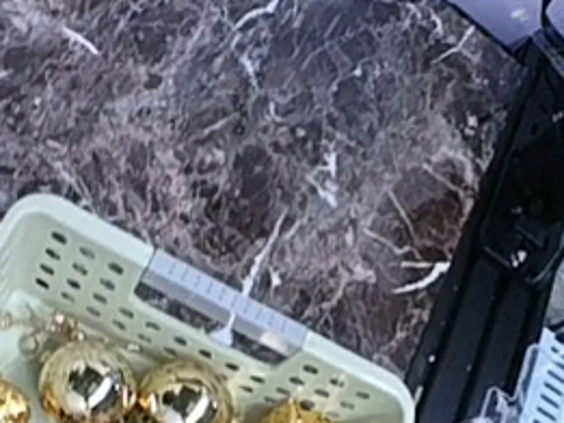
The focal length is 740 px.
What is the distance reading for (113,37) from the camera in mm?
479

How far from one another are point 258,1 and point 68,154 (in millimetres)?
210

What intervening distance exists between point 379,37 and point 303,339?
0.34 metres

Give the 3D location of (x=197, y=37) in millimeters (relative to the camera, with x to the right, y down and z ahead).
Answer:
(-61, -121, 512)

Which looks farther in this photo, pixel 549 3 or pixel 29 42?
pixel 549 3

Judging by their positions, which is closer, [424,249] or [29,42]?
[29,42]

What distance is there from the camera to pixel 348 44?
0.58m

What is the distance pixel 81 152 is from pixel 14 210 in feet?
0.42

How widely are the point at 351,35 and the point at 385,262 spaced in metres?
0.20

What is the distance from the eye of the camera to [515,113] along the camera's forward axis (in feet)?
2.05

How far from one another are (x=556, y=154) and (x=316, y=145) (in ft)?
0.60

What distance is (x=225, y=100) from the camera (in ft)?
1.63

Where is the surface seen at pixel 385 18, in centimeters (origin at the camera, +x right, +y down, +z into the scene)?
(8.6, -16.5, 61.5)

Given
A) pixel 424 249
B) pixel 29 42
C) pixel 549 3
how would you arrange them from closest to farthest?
pixel 29 42, pixel 424 249, pixel 549 3

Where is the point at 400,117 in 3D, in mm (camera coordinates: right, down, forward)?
(91, -72, 563)

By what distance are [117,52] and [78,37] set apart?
0.03 metres

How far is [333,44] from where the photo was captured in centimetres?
56.9

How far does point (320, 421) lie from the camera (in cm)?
36.8

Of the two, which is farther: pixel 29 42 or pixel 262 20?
pixel 262 20

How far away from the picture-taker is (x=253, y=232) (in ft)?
1.49

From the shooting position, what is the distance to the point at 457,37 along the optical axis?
2.122 feet

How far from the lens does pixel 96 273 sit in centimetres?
33.7

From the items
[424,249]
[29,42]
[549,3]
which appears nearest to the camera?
[29,42]
